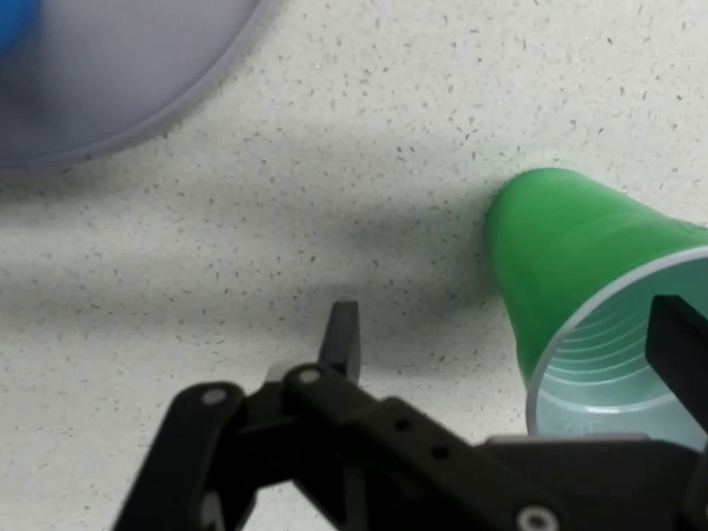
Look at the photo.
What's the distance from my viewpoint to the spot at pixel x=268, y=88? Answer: around 21.9 cm
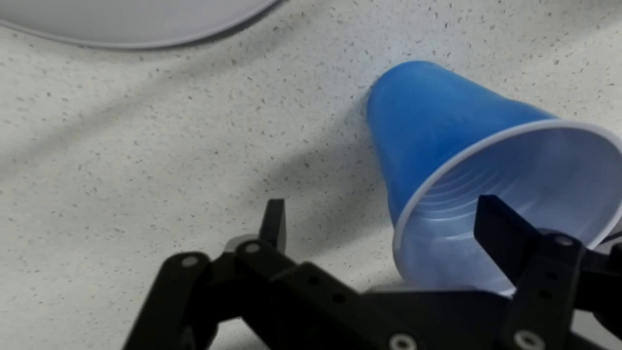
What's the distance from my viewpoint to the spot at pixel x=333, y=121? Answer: around 23.5 cm
